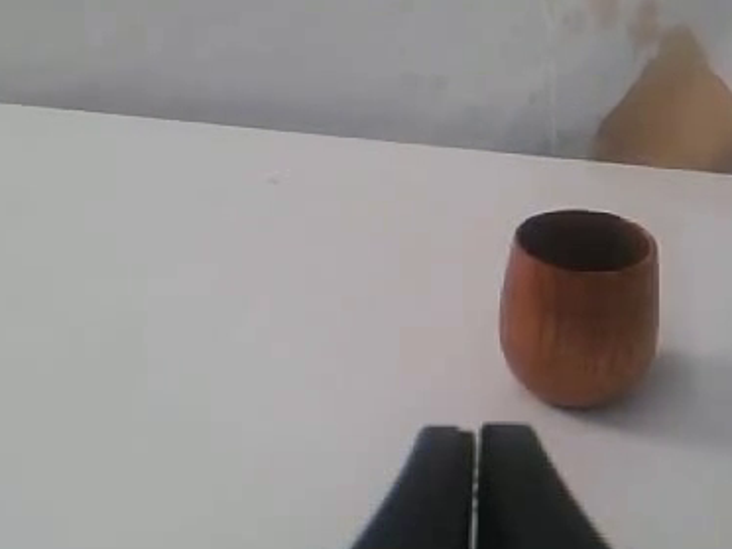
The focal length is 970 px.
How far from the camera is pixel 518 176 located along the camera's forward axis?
712mm

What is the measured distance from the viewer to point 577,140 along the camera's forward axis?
75.5 centimetres

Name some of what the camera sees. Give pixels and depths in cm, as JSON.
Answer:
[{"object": "wooden cup", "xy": [579, 307], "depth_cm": 41.8}]

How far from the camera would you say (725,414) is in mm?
453

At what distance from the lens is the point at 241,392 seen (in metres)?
0.478

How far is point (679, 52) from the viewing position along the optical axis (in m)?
0.700

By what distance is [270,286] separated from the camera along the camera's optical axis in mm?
567

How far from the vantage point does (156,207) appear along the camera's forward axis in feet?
2.169

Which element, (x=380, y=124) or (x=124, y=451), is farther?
(x=380, y=124)

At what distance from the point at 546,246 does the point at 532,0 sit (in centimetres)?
30.6

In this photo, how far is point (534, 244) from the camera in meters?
0.465

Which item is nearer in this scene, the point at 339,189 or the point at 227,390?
the point at 227,390

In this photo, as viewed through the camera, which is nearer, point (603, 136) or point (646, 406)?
point (646, 406)

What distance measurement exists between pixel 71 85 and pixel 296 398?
0.483m

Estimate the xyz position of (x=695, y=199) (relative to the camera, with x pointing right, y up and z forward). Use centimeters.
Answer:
(23.6, 5.3, 67.5)

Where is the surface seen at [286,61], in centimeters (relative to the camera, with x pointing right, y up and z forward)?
(-6.4, 17.2, 78.3)

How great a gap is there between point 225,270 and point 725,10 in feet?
1.319

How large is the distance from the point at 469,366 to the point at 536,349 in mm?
63
